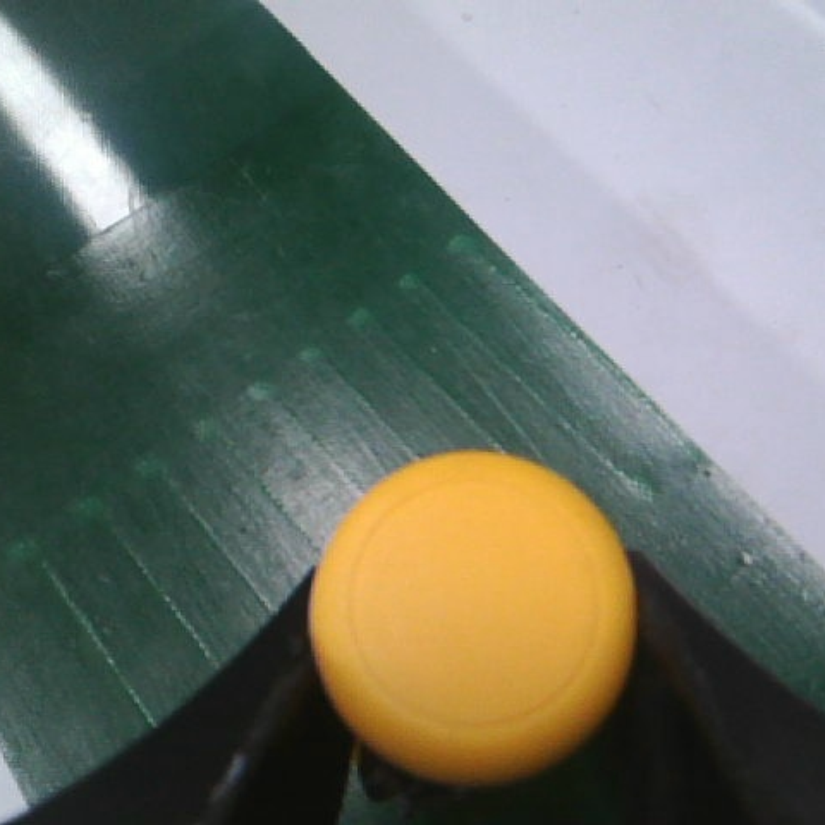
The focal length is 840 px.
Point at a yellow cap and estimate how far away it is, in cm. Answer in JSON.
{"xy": [471, 600], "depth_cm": 9.3}
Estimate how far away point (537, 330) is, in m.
0.196
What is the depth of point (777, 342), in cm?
27.1
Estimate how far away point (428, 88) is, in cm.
32.2
